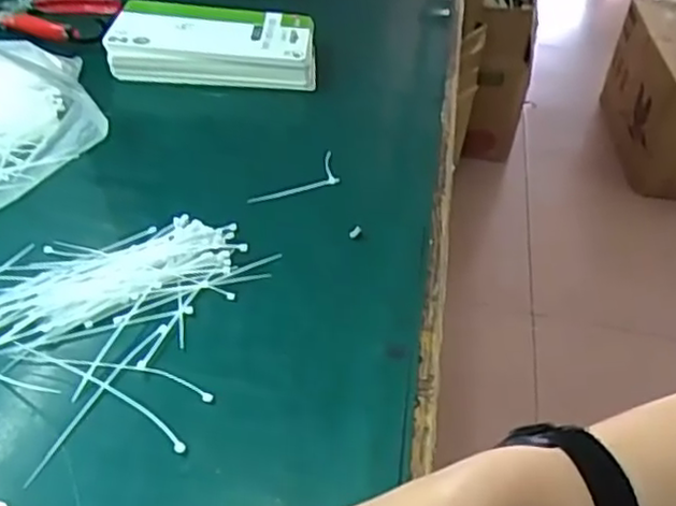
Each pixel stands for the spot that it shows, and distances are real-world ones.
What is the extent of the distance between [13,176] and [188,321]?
0.176 m

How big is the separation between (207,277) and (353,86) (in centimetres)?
30.5

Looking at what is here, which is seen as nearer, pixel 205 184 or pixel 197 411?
pixel 197 411

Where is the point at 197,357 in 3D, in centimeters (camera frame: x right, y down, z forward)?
(-8.1, 6.0, 42.2)

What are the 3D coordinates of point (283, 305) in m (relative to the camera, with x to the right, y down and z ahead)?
(-0.034, 0.033, 0.454)

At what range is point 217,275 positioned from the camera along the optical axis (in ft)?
1.535

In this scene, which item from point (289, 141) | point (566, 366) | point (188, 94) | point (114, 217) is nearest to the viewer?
point (114, 217)

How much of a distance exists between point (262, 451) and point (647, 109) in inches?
72.77

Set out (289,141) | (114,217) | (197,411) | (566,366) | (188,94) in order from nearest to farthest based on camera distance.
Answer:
1. (197,411)
2. (114,217)
3. (289,141)
4. (188,94)
5. (566,366)

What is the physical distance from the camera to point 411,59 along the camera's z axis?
737 millimetres

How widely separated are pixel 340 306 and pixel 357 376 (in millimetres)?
56

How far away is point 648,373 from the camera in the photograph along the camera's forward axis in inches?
62.43

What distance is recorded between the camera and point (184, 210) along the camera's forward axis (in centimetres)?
50.8

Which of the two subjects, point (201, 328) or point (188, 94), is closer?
point (201, 328)

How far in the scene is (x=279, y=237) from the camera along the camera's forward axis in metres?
0.501

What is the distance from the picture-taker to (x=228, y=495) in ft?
1.170

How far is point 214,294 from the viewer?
0.458 m

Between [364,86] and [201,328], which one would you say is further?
[364,86]

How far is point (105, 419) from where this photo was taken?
385 millimetres

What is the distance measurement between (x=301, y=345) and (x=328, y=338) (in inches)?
0.68

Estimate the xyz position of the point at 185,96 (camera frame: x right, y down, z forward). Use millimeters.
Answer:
(-139, -143, 674)

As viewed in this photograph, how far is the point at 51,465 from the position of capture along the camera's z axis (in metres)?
0.362

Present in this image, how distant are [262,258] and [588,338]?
1.225 meters
